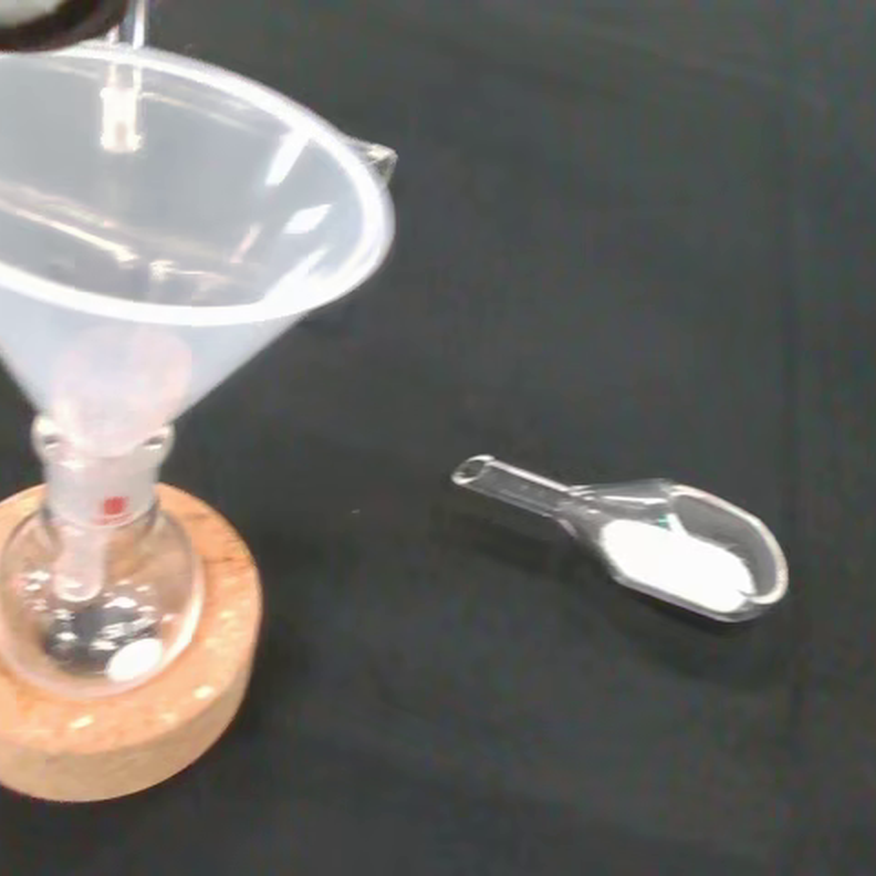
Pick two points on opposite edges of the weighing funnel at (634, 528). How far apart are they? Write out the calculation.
True size ≈ 10.7 cm
Opposite edges: (464, 463), (787, 586)
Apparent size = √((787 - 464)² + (586 - 463)²) = 346 px
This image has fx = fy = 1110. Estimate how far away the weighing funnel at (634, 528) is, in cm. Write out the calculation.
Distance from the camera = focal length × true size / apparent size = 1110 × 10.7 / 346 = 34.3 cm
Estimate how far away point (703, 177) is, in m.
0.507
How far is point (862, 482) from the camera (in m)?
0.404
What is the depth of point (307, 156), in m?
0.217
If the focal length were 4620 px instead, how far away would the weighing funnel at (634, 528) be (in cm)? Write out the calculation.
Distance from the camera = focal length × true size / apparent size = 4620 × 10.7 / 346 = 142.9 cm
